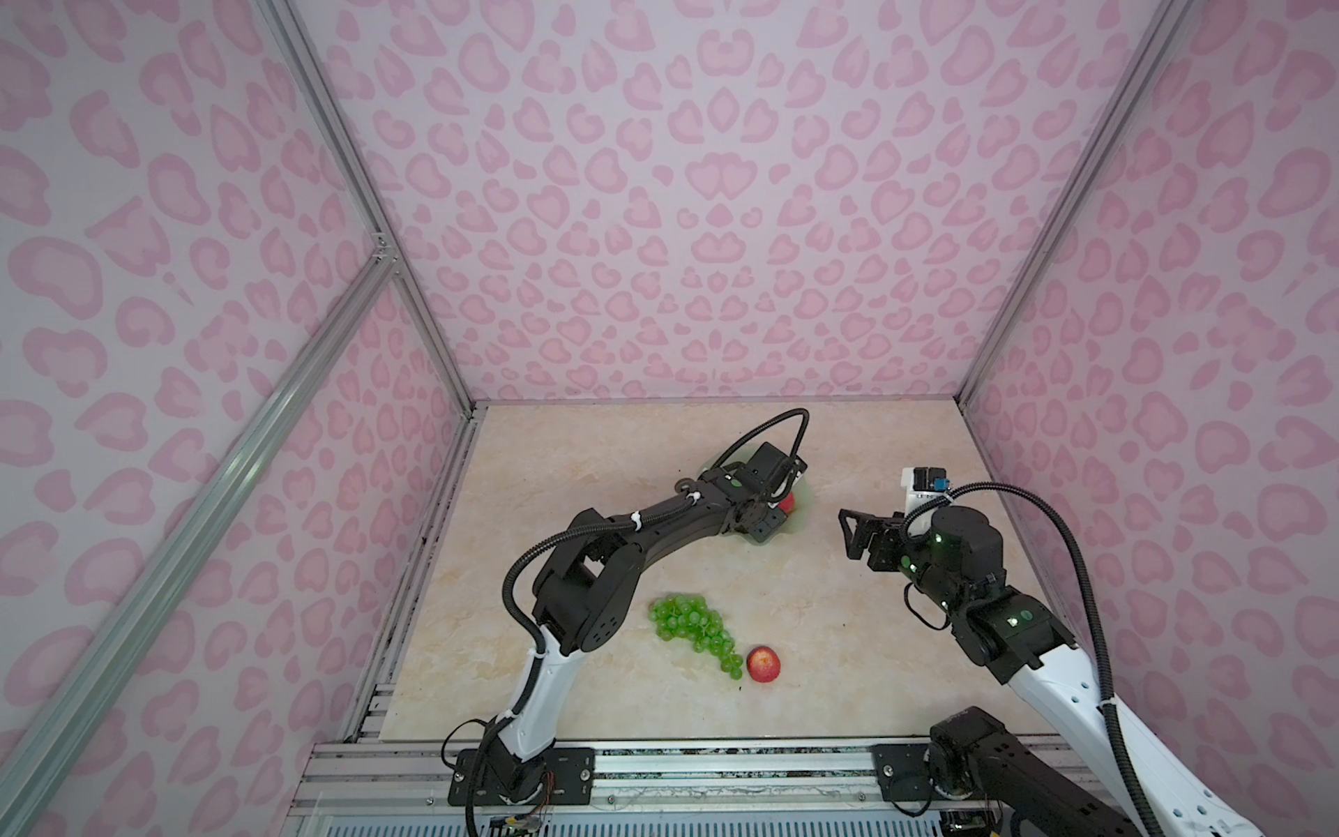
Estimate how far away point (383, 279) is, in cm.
89.1
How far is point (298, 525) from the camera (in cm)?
76.5
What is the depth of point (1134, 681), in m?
0.822
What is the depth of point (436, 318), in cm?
108.9
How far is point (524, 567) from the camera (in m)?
0.485
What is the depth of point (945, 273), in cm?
102.7
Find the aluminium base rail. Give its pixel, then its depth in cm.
(333, 779), 76.7 cm
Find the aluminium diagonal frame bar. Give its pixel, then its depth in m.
(164, 576), 0.529 m
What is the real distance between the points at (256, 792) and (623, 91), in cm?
109.3
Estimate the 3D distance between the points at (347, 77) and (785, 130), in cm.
66.0
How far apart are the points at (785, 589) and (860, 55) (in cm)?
85.0
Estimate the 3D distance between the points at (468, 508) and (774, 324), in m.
0.739
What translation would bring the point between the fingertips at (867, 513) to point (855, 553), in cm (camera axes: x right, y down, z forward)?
-4.2, 4.3, -7.5
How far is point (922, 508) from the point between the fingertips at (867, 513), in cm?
14.2
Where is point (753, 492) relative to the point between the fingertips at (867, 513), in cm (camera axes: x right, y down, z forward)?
-17.6, -3.7, -6.5
